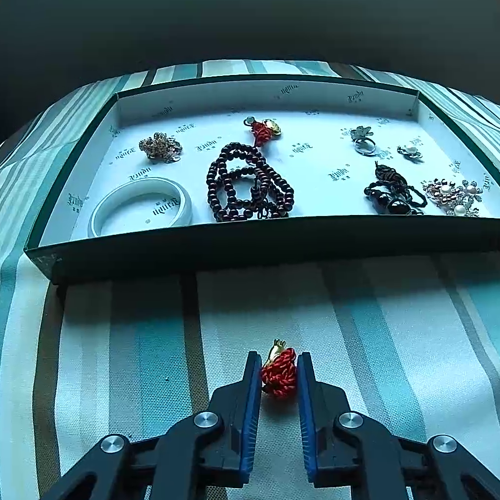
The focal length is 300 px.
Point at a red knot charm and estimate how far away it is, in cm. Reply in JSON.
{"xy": [280, 378], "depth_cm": 12.0}
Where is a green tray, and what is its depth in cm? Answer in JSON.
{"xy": [280, 245], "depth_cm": 14.9}
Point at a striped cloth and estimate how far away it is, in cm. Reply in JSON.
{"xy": [378, 324], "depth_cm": 14.9}
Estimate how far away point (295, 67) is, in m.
0.365
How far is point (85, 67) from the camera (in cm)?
47.1
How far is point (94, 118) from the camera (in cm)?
19.3
